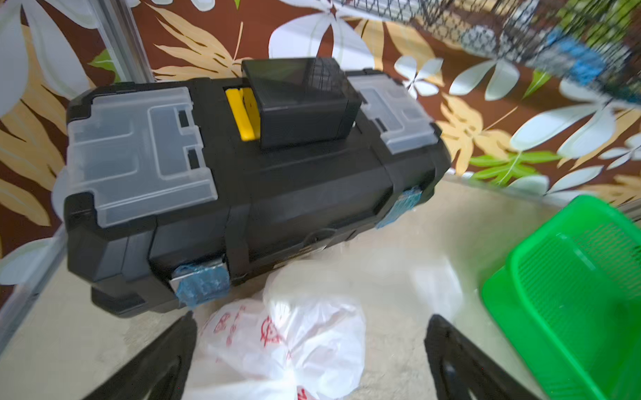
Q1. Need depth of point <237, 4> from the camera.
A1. ~33.8 cm

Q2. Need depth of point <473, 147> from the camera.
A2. ~53.1 cm

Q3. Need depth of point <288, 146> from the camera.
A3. ~23.4 cm

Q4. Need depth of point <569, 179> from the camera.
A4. ~58.8 cm

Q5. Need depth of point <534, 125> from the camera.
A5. ~47.5 cm

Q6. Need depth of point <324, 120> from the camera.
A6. ~22.7 cm

